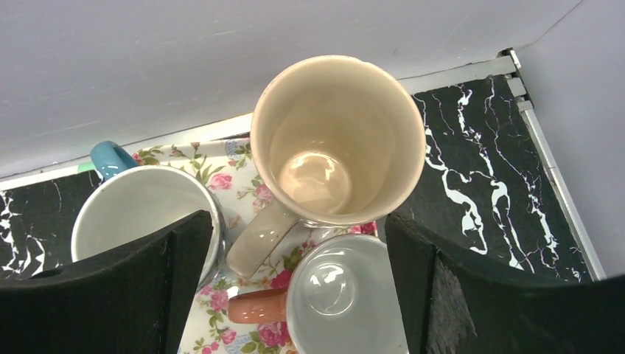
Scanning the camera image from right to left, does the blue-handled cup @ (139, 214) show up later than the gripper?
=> yes
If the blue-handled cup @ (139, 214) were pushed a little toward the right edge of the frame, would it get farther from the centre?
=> no
